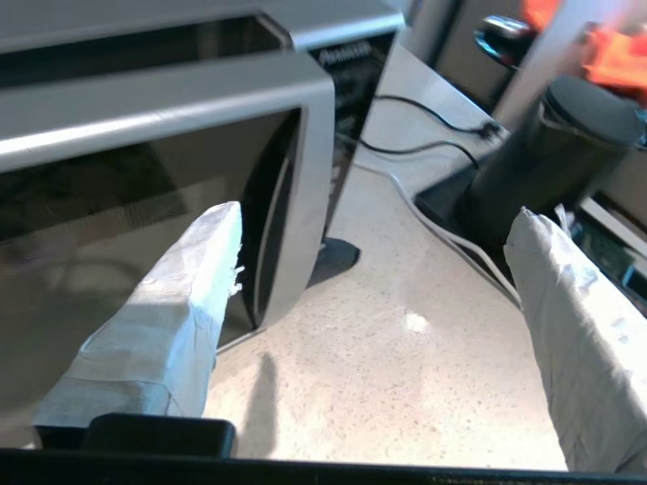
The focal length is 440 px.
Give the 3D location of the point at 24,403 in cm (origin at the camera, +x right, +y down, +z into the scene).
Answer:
(-19.6, 10.6, 28.6)

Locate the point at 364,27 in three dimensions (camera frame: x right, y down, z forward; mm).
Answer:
(25, -129, 259)

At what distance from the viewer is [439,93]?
2.709 feet

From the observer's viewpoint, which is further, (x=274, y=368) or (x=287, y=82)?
(x=274, y=368)

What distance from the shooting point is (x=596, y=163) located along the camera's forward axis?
43.7 centimetres

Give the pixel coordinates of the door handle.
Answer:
(278, 221)

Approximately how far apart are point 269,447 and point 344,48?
0.317 metres

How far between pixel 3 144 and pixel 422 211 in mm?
510

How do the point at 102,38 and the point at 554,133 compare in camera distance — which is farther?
the point at 554,133

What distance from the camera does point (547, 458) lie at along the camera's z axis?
1.394ft

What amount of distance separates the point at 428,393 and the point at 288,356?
145 millimetres

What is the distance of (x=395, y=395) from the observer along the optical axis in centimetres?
42.2

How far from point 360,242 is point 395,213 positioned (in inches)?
3.09

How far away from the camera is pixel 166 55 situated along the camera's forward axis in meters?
0.220

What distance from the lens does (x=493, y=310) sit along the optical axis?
1.708ft

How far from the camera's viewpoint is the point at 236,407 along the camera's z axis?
38.7 centimetres

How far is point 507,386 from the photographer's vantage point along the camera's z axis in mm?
462

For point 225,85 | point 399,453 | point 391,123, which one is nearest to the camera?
point 225,85
